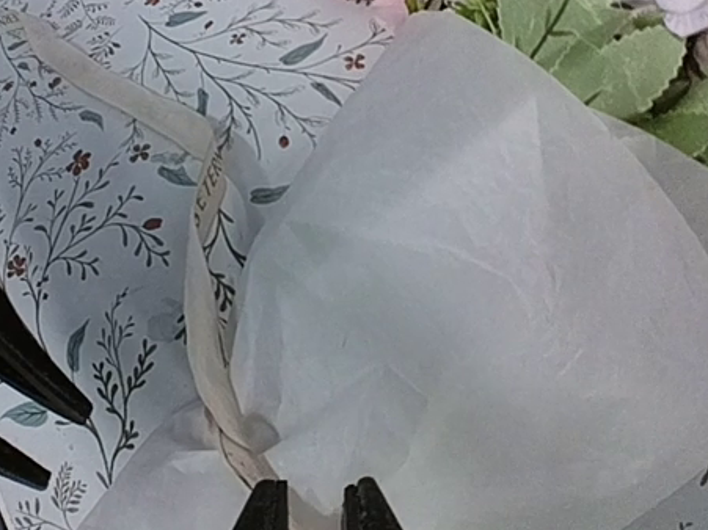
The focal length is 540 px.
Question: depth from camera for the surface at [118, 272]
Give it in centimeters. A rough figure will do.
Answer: 26 cm

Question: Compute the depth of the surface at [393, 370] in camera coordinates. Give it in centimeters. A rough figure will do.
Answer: 17 cm

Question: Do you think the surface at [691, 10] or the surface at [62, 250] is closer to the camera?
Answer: the surface at [691, 10]

